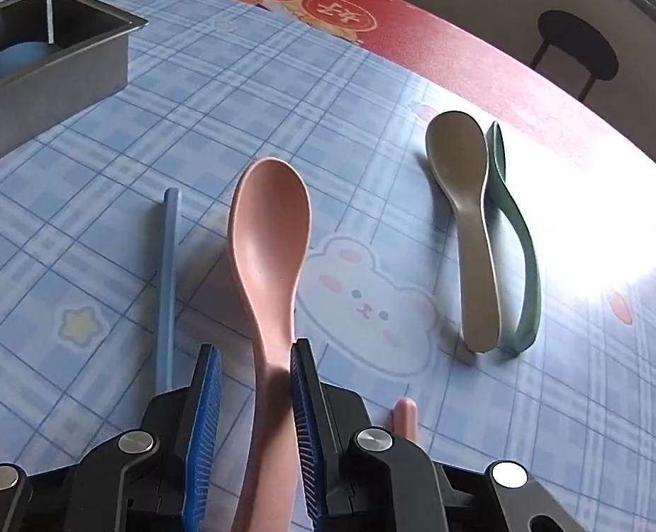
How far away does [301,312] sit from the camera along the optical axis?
16.3 cm

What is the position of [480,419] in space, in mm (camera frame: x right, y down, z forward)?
(63, 60, 161)

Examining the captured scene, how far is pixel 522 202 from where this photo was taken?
0.856ft

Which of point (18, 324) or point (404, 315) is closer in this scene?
point (18, 324)

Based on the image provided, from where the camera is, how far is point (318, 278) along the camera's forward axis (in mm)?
174

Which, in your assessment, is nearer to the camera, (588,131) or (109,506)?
(109,506)

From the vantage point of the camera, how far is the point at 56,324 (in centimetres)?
12.7

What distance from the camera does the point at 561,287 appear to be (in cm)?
22.6

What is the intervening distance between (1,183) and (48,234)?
4.0 cm

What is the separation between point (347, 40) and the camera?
1.061 ft

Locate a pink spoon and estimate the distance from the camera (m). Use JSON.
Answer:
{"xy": [267, 238], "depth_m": 0.155}

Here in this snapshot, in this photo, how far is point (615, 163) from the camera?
38.4 centimetres

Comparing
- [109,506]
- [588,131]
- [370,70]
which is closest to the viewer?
[109,506]

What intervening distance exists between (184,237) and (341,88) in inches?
6.36

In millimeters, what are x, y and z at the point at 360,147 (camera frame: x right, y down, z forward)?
(19, -65, 236)

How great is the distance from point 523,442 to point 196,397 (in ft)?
0.458

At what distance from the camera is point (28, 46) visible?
0.176m

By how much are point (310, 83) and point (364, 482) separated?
0.245 m
